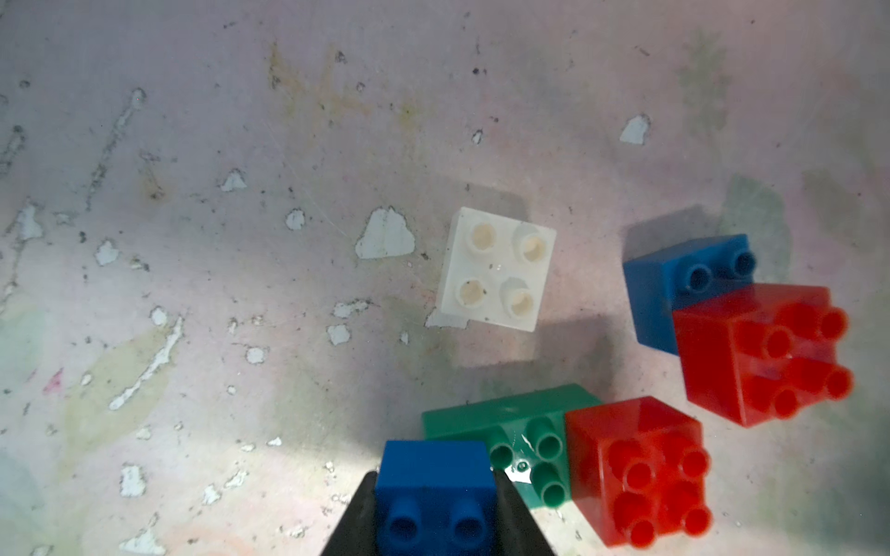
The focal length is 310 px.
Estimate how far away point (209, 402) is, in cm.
10.9
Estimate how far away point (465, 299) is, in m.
0.09
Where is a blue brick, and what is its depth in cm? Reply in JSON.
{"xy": [684, 274], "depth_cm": 9.8}
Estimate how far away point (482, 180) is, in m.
0.11
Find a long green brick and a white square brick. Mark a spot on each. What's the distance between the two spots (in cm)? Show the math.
Long green brick: pixel (517, 423), depth ≈ 10.2 cm
White square brick: pixel (499, 251), depth ≈ 9.4 cm
Difference in the image plane ≈ 5.2 cm
Depth difference = 10.2 − 9.4 = 0.8 cm
Straight-line distance = √(difference in the image plane² + depth difference²) = √(5.2² + 0.8²) = 5.3 cm
